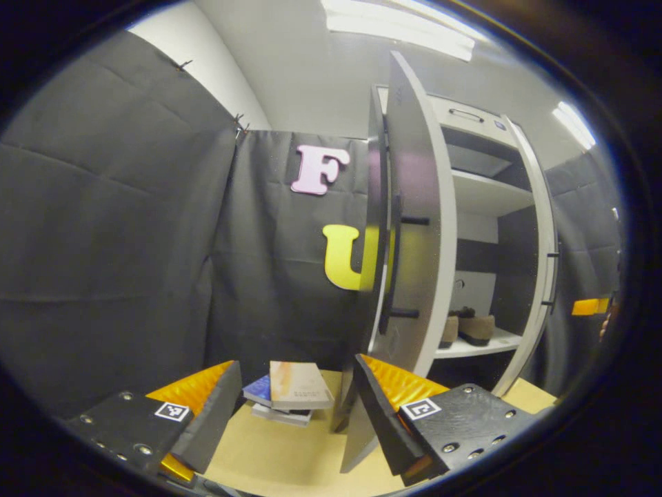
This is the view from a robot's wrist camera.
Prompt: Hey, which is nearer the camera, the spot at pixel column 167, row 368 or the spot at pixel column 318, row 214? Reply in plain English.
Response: The spot at pixel column 167, row 368 sits closer.

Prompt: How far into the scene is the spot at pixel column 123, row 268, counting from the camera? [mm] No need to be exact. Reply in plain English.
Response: Roughly 452 millimetres from the viewpoint.

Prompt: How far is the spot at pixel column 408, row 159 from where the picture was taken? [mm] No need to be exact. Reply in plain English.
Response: I'd say 307 millimetres.

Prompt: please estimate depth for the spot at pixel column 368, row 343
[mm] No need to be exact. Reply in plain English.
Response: About 412 millimetres.

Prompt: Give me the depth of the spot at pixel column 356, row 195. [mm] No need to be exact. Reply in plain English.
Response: Approximately 1059 millimetres.

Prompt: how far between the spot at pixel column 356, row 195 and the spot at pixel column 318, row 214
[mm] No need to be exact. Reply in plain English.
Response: The distance is about 219 millimetres.

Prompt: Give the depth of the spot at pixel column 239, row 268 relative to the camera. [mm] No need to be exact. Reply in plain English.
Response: 965 millimetres, roughly.

